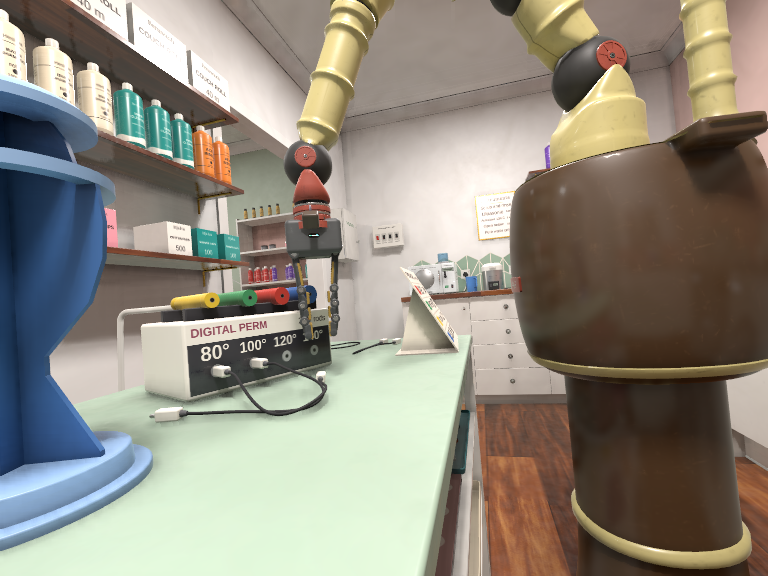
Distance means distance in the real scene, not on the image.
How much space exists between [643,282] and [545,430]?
2154mm

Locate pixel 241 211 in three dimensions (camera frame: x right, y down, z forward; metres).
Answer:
(-1.616, -0.868, 4.171)

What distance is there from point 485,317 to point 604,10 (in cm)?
230.1

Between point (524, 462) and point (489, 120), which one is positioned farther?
point (489, 120)

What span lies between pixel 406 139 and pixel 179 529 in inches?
151.40

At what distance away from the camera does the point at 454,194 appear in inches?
140.45

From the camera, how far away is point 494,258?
3469 millimetres

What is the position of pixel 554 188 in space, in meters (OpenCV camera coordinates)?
(0.270, -0.158, 0.582)

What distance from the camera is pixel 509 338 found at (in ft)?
9.409

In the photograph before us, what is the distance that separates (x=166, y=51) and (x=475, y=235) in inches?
108.08

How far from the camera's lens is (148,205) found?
1502mm

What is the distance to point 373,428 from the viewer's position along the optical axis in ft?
1.233

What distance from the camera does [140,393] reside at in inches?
25.23

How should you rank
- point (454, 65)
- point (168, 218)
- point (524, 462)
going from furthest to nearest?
point (454, 65)
point (524, 462)
point (168, 218)

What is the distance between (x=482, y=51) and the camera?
9.441 feet

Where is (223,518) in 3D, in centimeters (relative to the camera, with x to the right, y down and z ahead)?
(-10.3, 14.8, 23.6)

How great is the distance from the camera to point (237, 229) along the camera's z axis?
12.746ft

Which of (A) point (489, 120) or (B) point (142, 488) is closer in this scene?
(B) point (142, 488)

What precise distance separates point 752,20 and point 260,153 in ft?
13.324

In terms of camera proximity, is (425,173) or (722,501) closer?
(722,501)

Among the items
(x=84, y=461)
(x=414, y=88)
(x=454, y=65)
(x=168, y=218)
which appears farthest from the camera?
(x=414, y=88)

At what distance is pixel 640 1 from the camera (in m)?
2.489

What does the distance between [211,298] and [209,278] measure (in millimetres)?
1367
